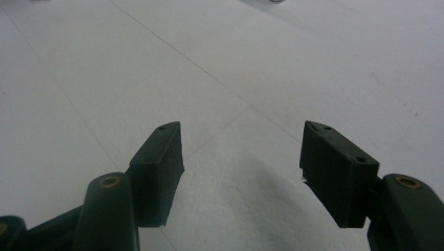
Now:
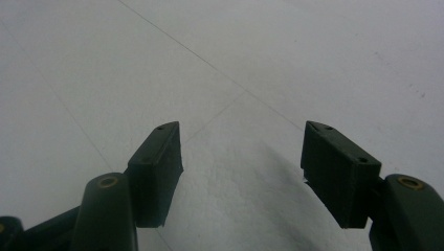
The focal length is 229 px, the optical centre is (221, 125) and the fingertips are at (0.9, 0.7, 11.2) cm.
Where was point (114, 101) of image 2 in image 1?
[127, 113]
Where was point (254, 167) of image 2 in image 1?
[258, 178]
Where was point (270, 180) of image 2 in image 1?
[272, 190]
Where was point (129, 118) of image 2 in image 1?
[140, 129]
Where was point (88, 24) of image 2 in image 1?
[104, 39]
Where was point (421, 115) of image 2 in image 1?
[414, 133]
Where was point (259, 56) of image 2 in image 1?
[263, 74]
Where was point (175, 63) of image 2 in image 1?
[184, 78]
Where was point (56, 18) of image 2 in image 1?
[73, 32]
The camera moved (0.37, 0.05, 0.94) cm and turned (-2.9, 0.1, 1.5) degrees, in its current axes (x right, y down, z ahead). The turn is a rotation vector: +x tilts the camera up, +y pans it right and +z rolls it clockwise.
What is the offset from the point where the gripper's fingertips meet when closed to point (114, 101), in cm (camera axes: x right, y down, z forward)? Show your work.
Match in image 1: (127, 113)
Lens distortion: small
Corrected for the turn = (127, 113) rotated by (2.9, -0.1, -1.5) degrees = (126, 104)
Shift in x = 126 − 114 = 12 px
Pixels from centre = 126 − 221 = -95 px
Depth = (focal length × move right − pixels from centre × move ahead) / shift = (229 × 0.37 − (-95) × 0.94) / 12 = (84.73 − (-89.3)) / 12 = 174.03 / 12 = 14.5 cm
Right of the camera = (x − centre x) × depth / focal length = (114 − 221) × 14.5 / 229 = -6.8 cm
Down from the camera = (y − centre y) × depth / focal length = (101 − 125) × 14.5 / 229 = -1.5 cm
From the fingertips = (right, down, depth) − fingertips = (-6.8, -1.5, 14.5) − (0.9, 0.7, 11.2) = (-7.7, -2.2, 3.3) cm
Between the fingers? no
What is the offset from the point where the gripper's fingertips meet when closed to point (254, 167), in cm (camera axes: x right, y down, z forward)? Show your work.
Match in image 1: (258, 178)
Lens distortion: small
Corrected for the turn = (258, 178) rotated by (2.9, -0.1, -1.5) degrees = (258, 165)
Shift in x = 258 − 254 = 4 px, too small to triangulate
Depth by eye ≈ 12.3 cm
Right of the camera = (x − centre x) × depth / focal length = (254 − 221) × 12.3 / 229 = 1.8 cm
Down from the camera = (y − centre y) × depth / focal length = (167 − 125) × 12.3 / 229 = 2.3 cm
From the fingertips = (right, down, depth) − fingertips = (1.8, 2.3, 12.3) − (0.9, 0.7, 11.2) = (0.9, 1.6, 1.1) cm
Between the fingers? no
